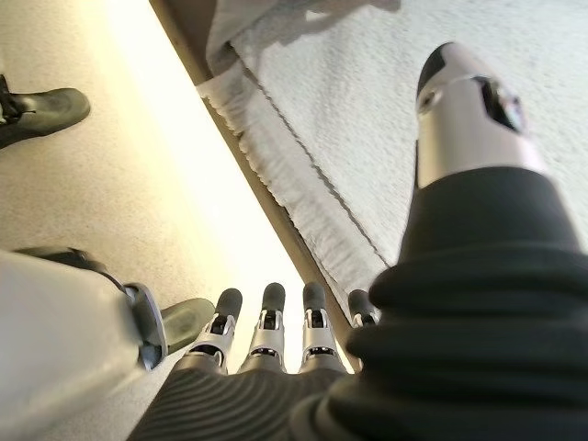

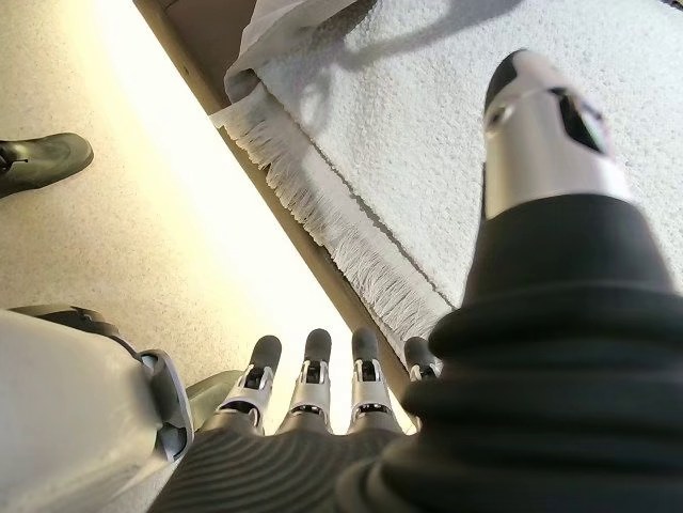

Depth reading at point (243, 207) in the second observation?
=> around 527 millimeters
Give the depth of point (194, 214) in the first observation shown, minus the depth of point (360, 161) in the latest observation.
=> 187 millimeters
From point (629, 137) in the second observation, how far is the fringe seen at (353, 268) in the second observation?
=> around 239 millimeters
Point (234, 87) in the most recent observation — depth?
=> around 341 millimeters
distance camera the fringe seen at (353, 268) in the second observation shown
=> around 318 millimeters
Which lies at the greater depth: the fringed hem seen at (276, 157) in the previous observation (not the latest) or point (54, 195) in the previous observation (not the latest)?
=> point (54, 195) in the previous observation (not the latest)
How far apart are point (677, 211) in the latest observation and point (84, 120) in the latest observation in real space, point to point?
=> around 699 millimeters
